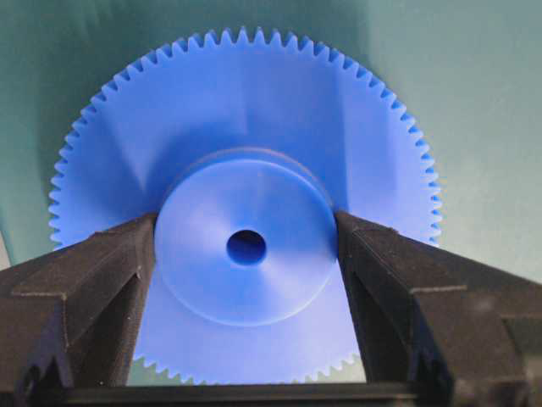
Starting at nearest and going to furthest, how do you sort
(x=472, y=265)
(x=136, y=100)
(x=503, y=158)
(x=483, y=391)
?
(x=483, y=391)
(x=472, y=265)
(x=136, y=100)
(x=503, y=158)

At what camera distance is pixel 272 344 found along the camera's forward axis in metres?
0.193

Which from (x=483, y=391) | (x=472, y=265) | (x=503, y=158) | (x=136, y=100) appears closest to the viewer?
(x=483, y=391)

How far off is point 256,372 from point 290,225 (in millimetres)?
64

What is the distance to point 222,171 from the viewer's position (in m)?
0.162

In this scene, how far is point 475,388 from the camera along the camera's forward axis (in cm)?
7.8

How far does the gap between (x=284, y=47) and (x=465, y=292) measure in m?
0.095

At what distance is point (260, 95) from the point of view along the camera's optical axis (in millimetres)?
165

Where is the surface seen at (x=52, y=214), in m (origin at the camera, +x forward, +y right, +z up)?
(0.191, -0.074, -0.005)

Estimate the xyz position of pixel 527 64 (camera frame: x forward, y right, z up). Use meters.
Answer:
(0.174, 0.086, 0.044)

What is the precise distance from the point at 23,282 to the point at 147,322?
3.40 inches

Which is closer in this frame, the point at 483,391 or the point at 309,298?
the point at 483,391

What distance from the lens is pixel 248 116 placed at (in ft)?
0.546

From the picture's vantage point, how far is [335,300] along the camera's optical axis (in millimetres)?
185

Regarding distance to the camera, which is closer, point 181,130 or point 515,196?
point 181,130

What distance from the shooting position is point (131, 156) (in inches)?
6.68

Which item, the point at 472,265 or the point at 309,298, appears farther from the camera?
the point at 309,298

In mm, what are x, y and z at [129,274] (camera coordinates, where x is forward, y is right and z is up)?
(143, -35, -20)

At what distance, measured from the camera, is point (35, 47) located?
0.558ft

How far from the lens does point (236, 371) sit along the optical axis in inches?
7.79

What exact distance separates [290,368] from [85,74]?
125 millimetres

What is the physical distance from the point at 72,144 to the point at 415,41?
113 mm

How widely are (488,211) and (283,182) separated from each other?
81 mm
